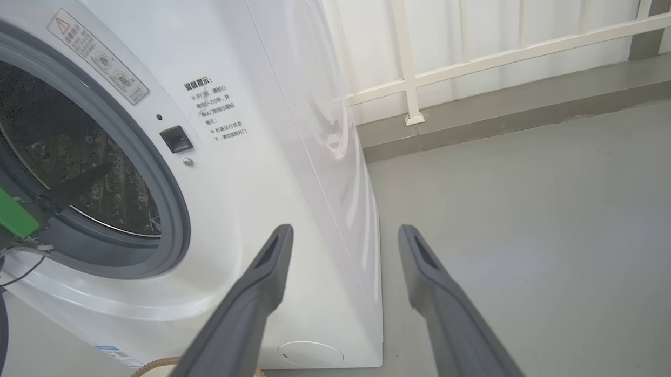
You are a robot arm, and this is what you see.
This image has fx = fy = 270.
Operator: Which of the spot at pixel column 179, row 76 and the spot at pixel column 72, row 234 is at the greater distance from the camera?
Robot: the spot at pixel column 72, row 234
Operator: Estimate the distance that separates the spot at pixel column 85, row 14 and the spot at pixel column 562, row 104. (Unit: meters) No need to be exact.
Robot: 1.06 m
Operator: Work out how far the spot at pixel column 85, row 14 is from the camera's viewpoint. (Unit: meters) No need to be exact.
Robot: 0.18 m
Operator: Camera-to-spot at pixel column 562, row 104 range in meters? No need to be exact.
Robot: 0.78 m
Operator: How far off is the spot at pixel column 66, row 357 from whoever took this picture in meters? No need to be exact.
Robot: 0.60 m
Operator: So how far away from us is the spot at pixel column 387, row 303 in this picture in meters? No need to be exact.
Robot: 0.52 m
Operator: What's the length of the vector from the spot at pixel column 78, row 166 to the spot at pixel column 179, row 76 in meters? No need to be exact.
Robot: 0.46 m
